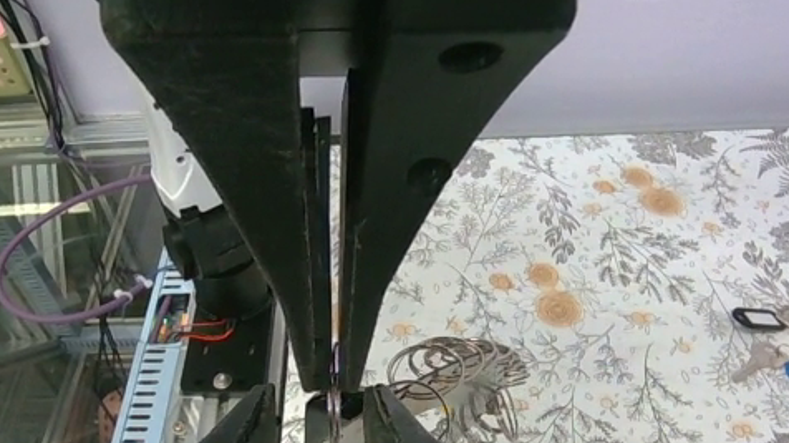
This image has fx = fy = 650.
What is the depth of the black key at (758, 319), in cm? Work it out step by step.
Physical size ≈ 4.1 cm
Opposite edges: (731, 317), (784, 322)
Size in the image = √((784 − 731)² + (322 − 317)²) = 53 px
Distance from the camera = focal length × physical size ÷ size in the image = 650 × 4.1 ÷ 53 = 50.3 cm
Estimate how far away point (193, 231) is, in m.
0.45
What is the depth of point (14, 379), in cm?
55.8
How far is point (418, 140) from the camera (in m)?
0.10
